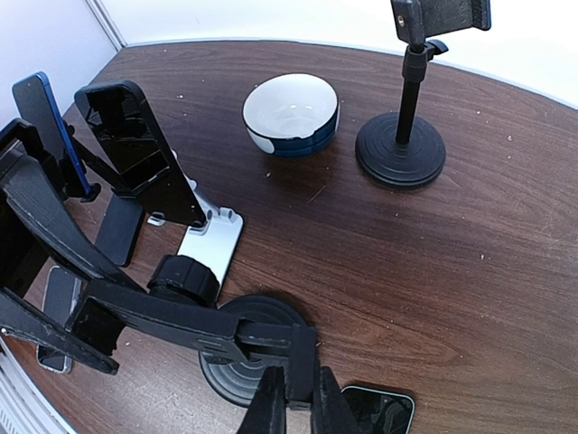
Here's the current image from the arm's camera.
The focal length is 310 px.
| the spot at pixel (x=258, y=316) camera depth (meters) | 0.283 |
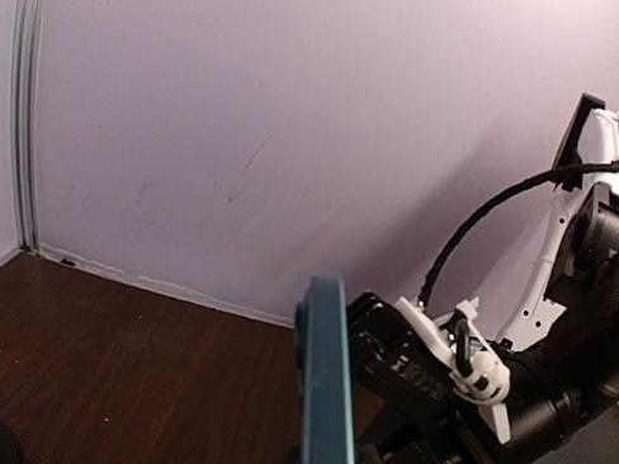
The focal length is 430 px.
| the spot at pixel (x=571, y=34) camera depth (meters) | 0.468 |
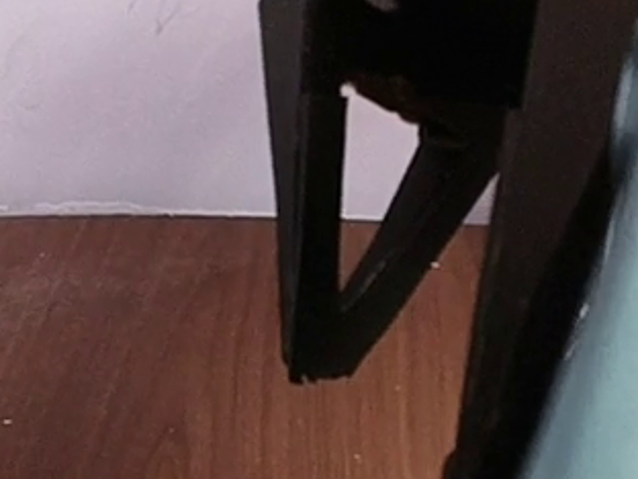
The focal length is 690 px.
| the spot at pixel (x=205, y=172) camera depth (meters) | 0.651 |
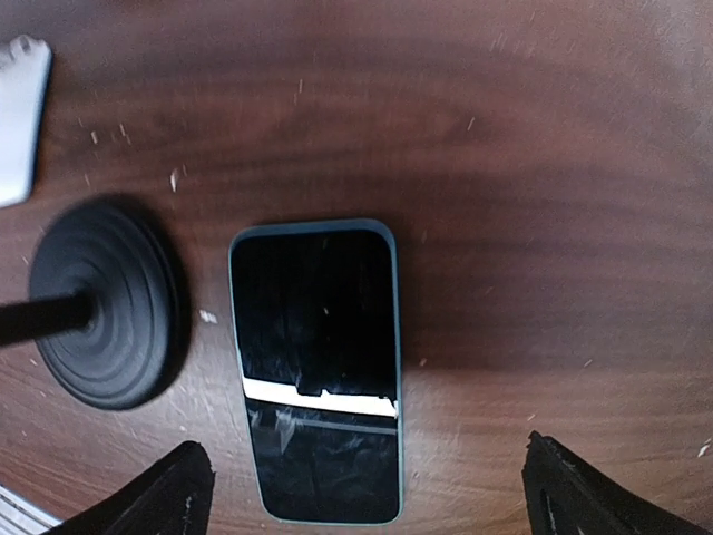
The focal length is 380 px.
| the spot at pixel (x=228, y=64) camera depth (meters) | 0.164 |
